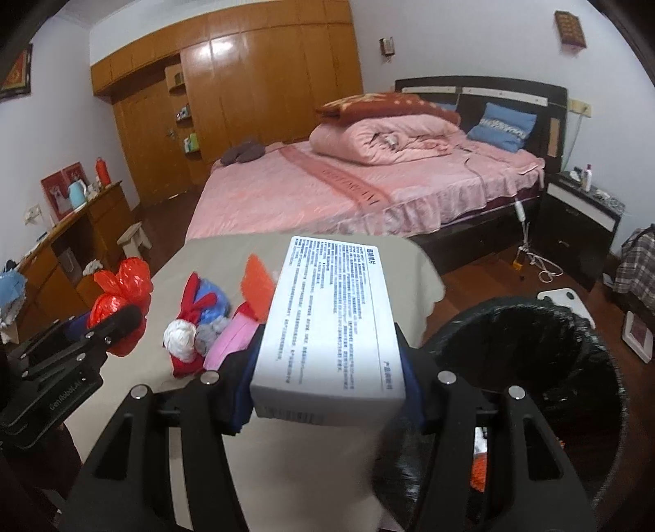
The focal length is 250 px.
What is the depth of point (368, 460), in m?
0.185
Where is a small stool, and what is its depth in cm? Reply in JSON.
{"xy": [135, 237], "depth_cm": 166.7}
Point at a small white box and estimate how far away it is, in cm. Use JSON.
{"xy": [328, 362], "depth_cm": 8.8}
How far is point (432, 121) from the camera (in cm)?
104.4
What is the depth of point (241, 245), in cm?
54.3
